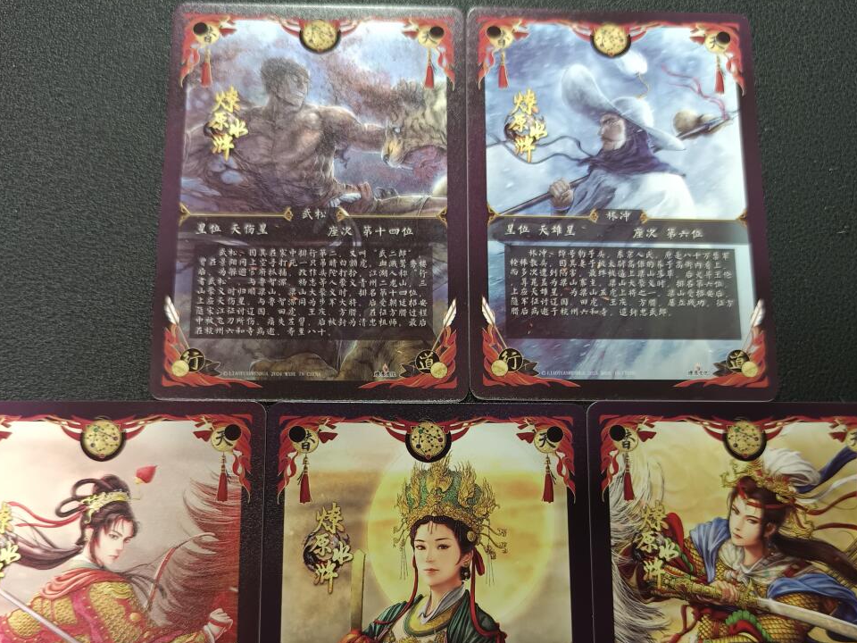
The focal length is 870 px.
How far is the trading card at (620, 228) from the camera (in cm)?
18.3
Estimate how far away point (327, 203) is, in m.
0.180
